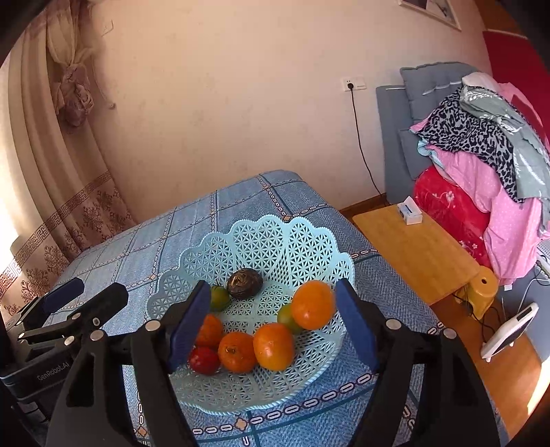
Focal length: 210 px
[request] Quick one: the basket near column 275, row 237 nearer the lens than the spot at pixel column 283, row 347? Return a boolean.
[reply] false
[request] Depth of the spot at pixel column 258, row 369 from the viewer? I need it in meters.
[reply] 0.160 meters.
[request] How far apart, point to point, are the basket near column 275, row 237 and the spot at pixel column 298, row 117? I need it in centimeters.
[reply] The distance is about 104.6 centimeters.
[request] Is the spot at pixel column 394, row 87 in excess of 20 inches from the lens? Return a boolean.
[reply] true
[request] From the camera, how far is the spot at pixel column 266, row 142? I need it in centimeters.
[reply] Roughly 111.4 centimeters from the viewpoint.
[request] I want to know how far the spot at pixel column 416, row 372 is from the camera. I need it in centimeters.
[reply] The depth is 11.4 centimeters.
